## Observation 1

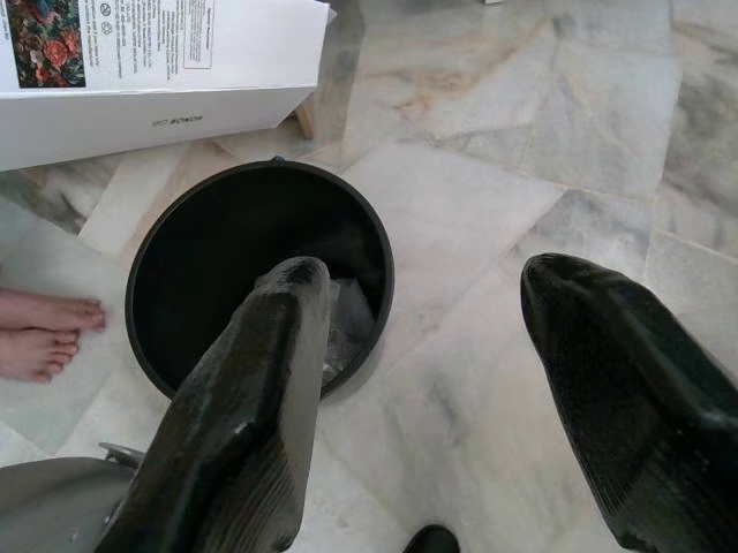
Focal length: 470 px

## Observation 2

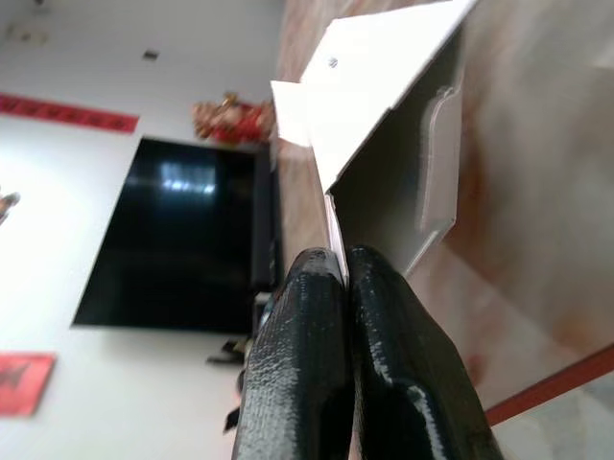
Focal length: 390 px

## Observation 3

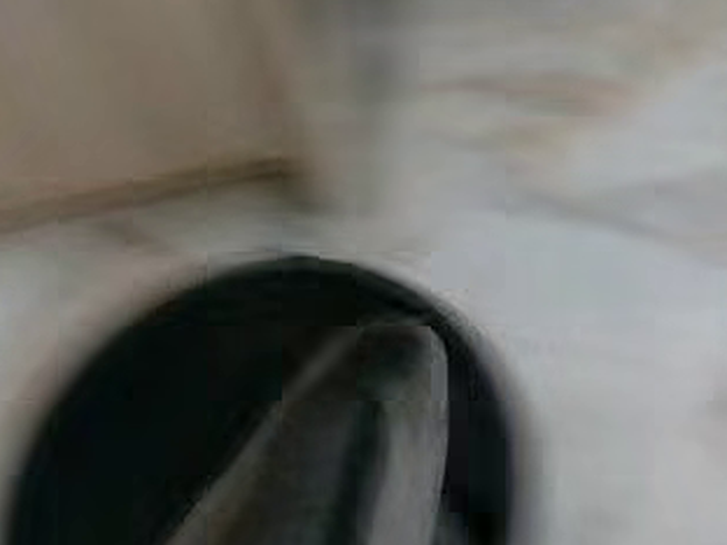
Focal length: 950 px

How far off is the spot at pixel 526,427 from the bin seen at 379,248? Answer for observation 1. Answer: approximately 36.8 cm
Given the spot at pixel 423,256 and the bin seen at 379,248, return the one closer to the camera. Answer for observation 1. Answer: the bin seen at 379,248
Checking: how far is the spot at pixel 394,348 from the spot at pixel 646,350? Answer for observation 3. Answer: approximately 74.7 cm
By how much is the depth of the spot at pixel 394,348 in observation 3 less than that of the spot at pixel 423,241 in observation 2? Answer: 2.4 cm
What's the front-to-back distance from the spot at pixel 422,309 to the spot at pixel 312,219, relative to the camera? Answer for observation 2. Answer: approximately 28.7 cm
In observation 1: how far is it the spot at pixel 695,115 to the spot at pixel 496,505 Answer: approximately 69.0 cm
